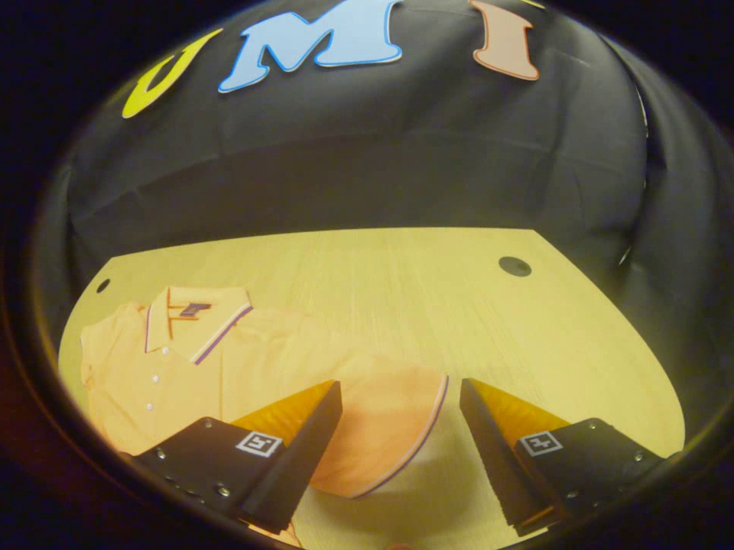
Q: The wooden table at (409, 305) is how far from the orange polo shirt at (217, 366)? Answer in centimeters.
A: 21.2
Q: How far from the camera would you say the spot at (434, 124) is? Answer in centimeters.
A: 33.2
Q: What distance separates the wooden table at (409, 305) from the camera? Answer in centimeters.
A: 25.7
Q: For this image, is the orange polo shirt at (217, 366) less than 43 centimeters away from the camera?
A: Yes
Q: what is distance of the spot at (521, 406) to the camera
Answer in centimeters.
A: 9.0
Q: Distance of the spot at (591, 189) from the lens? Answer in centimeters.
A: 30.5
